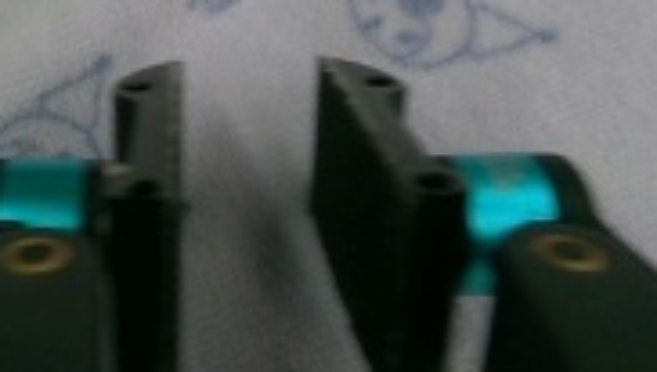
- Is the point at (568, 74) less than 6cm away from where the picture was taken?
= no
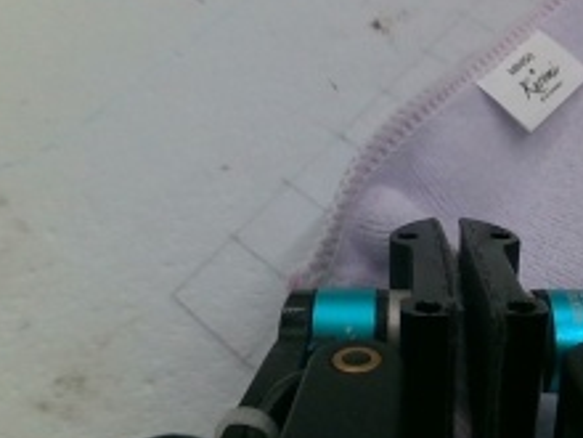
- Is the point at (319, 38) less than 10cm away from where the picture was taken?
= no
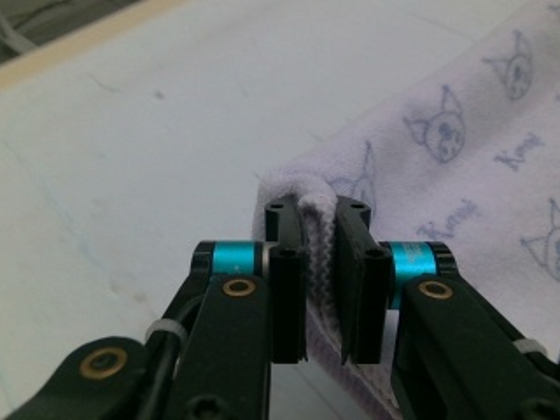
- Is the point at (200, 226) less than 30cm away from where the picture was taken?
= yes
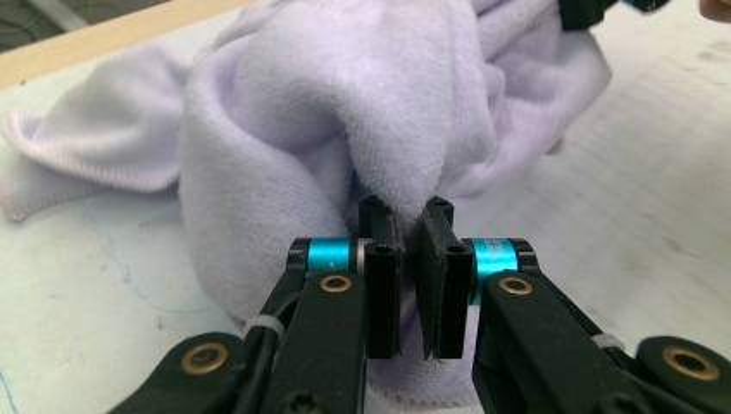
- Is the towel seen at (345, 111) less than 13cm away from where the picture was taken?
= yes
